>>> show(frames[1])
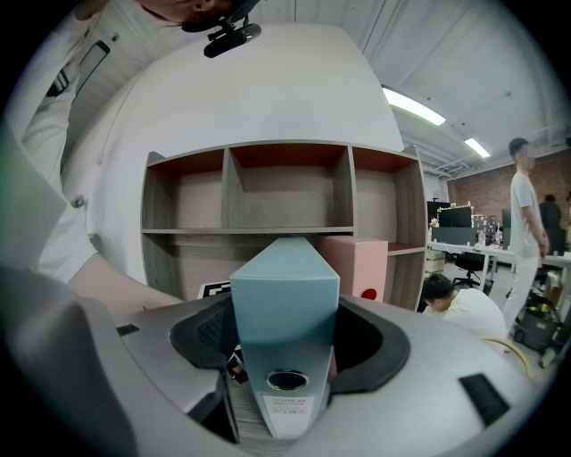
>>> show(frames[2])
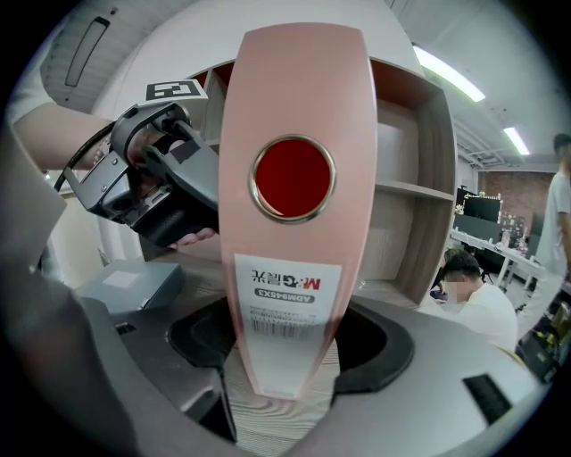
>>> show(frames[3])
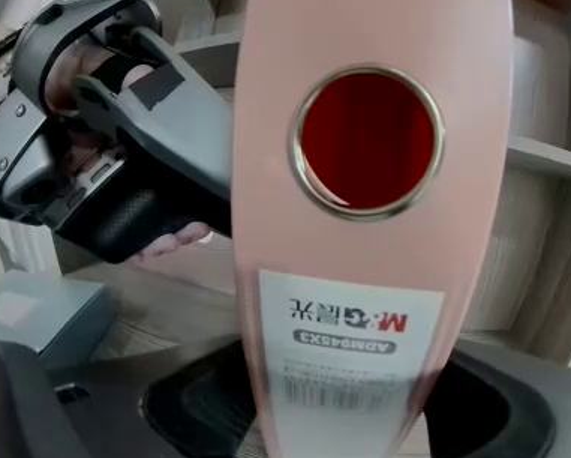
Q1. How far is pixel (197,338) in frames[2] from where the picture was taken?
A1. 45 millimetres.

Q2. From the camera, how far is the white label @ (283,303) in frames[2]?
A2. 57 millimetres.

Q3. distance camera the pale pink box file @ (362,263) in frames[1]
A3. 170 millimetres.

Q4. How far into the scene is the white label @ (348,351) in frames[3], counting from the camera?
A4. 55 millimetres.

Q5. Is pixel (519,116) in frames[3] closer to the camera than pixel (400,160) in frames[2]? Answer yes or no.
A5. Yes.

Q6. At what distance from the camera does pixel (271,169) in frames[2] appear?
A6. 46 millimetres.

